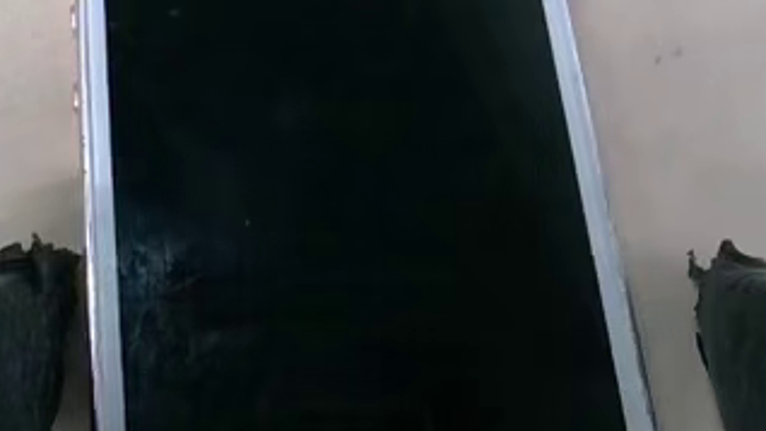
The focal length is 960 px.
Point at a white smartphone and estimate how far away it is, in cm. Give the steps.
Position in the image: (348, 287)
Edge pixels: (90, 302), (622, 277)
Apparent size = sqrt((622 - 90)^2 + (302 - 277)^2) = 533 px
True size ≈ 5.6 cm
Distance from the camera = focal length * true size / apparent size = 960 * 5.6 / 533 = 10.1 cm
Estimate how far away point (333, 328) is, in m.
0.096
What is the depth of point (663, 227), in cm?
10.9
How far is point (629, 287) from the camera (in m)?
0.106
